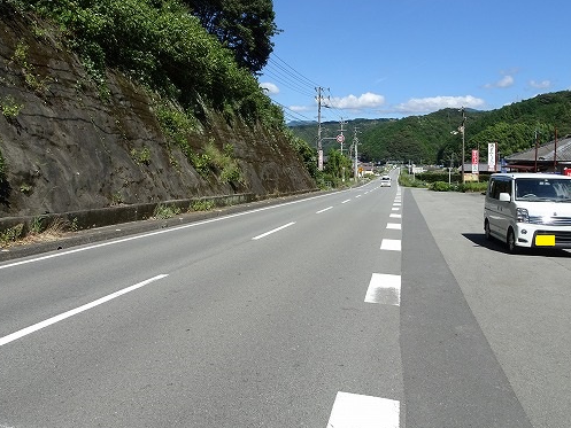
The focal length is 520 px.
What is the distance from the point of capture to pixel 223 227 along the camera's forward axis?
15.8m

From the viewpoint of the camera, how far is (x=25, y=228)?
10.6 m

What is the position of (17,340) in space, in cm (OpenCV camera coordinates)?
(-249, 117, 473)

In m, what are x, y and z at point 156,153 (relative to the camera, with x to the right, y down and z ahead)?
(-5.00, -2.37, 19.72)

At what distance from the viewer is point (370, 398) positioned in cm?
379

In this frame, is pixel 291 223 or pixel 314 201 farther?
pixel 314 201

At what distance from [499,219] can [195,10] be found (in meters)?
32.9

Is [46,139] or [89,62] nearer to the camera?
[46,139]

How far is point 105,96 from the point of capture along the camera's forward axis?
17.8 meters

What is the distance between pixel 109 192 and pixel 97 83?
4854 mm

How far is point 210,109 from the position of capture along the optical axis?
30636 mm

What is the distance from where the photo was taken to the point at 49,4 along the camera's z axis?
17.6 meters

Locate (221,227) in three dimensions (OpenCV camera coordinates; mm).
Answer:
(-1983, 414, 15777)

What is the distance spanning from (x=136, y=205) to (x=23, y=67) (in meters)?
5.03

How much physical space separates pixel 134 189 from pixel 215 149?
10.4m

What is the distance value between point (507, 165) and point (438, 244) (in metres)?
57.4

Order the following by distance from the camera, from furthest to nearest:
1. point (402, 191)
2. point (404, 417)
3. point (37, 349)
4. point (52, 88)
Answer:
point (402, 191) > point (52, 88) > point (37, 349) > point (404, 417)

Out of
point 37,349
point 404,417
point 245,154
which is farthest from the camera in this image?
point 245,154

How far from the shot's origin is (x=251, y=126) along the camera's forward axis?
3823 centimetres

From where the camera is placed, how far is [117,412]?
3.39 metres

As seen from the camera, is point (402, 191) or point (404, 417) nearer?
point (404, 417)

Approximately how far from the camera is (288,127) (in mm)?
52784

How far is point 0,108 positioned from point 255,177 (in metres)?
22.1
